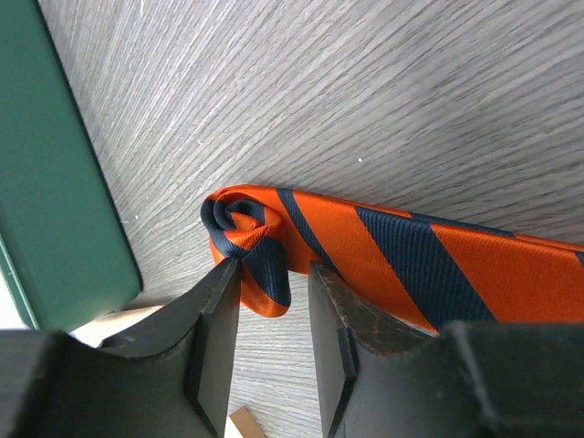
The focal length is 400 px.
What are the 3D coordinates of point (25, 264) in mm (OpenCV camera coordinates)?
(-187, 32, 268)

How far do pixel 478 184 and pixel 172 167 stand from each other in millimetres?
170

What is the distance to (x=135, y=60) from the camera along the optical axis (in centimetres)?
21.6

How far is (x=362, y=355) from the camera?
0.215 ft

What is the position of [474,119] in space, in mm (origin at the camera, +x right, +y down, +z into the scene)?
(44, -24, 97)

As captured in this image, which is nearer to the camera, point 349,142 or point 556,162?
point 556,162

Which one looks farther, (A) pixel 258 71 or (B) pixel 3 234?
(B) pixel 3 234

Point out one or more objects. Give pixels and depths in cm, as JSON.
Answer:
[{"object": "small roll", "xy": [245, 224], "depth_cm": 15.2}]

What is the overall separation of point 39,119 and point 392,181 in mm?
288

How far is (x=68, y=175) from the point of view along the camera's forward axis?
30.0cm

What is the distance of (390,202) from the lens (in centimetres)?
12.2

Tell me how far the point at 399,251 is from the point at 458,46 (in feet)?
0.179

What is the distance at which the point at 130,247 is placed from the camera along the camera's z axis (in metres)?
0.327

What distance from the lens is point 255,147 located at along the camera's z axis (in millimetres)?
162

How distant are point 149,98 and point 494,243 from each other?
192 mm

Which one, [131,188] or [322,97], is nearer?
[322,97]

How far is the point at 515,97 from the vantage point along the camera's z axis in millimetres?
89

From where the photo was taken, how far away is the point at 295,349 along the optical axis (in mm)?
189
